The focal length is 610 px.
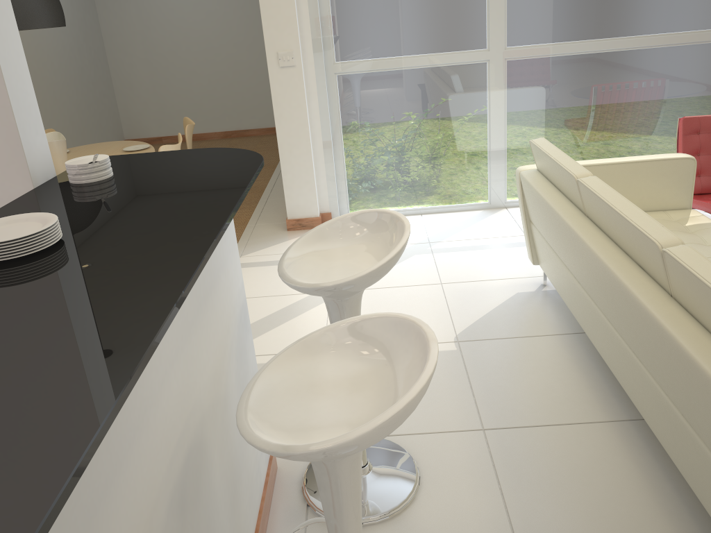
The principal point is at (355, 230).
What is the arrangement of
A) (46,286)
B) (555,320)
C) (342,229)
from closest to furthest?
(46,286) → (342,229) → (555,320)

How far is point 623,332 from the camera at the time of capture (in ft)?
7.29

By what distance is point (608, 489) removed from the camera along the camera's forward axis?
2.18 meters

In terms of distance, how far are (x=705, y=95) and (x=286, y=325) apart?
3.70 meters

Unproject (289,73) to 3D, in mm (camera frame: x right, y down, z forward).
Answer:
(-493, -1167, 4566)

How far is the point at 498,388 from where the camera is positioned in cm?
278

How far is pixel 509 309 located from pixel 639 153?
229cm

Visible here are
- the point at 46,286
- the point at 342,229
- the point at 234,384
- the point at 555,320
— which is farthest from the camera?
the point at 555,320

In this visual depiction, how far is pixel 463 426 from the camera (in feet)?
8.40

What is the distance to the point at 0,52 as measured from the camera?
73.8 inches

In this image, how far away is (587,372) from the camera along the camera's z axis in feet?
9.32

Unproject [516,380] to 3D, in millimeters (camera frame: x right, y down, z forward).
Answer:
(743, 692, 2827)

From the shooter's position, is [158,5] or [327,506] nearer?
[327,506]

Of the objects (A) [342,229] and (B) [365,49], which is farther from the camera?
(B) [365,49]

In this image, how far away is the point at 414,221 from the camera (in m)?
4.95

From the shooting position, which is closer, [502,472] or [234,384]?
[234,384]

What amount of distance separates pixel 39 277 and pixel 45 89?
21.3 feet

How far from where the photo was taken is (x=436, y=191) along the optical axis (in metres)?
5.04

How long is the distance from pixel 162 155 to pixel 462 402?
64.4 inches

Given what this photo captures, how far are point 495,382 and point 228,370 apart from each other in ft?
4.76

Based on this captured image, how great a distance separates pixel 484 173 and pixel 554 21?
1.25 m

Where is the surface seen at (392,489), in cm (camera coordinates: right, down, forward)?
(13, 93, 221)

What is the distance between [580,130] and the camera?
486cm
